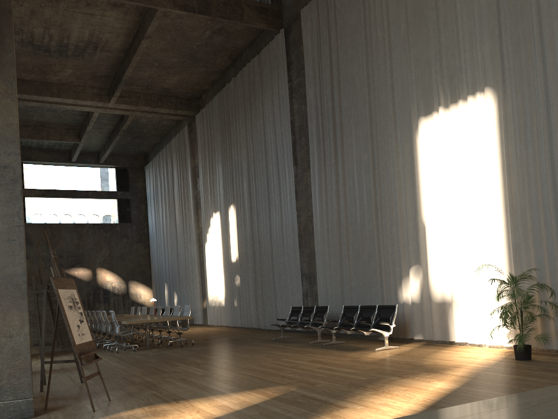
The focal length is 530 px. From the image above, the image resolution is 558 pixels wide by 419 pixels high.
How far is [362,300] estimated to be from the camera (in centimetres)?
1229

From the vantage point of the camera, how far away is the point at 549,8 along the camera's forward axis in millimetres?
8479

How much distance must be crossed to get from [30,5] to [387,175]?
1081 centimetres

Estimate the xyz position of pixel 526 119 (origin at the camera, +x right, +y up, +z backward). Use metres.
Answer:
(3.89, 1.39, -8.70)

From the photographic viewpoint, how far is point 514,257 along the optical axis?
8.63 m

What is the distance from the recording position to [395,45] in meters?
11.6

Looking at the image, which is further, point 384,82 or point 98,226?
point 98,226

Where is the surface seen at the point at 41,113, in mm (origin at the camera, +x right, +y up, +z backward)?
(-9983, 3998, -23053)

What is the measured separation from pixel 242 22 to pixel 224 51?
309 cm

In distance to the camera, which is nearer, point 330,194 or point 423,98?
point 423,98

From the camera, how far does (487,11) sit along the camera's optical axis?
9.54 metres

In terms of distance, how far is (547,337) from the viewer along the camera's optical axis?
811cm

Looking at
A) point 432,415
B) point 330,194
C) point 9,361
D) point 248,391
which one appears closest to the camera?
point 432,415

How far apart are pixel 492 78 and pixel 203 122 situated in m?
14.1

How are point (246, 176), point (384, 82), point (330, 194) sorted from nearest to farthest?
point (384, 82) → point (330, 194) → point (246, 176)

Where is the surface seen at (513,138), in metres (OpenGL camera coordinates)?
(3.79, 1.12, -8.91)

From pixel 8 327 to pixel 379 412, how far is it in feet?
13.1

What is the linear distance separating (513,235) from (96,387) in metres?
6.87

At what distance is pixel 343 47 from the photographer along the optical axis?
13235mm

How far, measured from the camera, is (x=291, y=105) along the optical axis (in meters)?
15.8

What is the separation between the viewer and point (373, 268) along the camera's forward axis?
11968 millimetres

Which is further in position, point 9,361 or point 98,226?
point 98,226

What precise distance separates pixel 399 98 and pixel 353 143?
1.78 m
